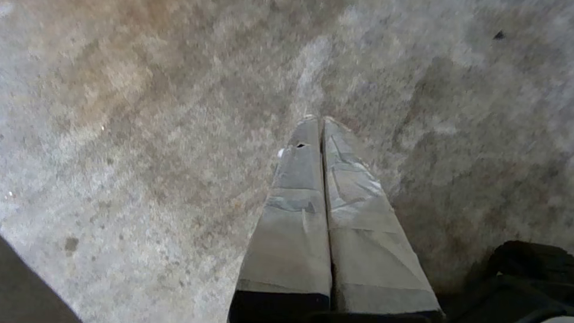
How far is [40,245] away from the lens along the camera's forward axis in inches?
21.87

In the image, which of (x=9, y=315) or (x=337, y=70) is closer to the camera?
(x=337, y=70)

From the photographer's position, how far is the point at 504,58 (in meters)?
0.525

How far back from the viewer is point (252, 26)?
20.32 inches

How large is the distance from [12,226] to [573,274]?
74.3 centimetres

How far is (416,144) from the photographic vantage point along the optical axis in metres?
0.540

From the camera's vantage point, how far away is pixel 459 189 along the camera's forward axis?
0.549m

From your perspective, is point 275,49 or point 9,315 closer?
point 275,49

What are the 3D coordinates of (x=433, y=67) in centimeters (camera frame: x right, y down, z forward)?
(20.2, -13.0, 52.6)

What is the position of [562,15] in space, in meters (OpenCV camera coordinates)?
(0.376, -0.200, 0.518)

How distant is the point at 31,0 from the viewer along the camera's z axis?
1.673 feet

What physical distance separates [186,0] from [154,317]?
17.98 inches

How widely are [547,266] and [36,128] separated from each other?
68.8 cm

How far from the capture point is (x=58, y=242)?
555 mm

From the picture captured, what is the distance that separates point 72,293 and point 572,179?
0.744m

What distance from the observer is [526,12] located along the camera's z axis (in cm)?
51.7

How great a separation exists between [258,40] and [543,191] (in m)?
0.457

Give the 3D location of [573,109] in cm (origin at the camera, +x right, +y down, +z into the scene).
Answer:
(40.0, -7.2, 53.5)

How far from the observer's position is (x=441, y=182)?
0.547 m

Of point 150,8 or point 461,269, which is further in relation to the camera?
point 461,269

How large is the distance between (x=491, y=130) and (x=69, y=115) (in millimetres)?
593
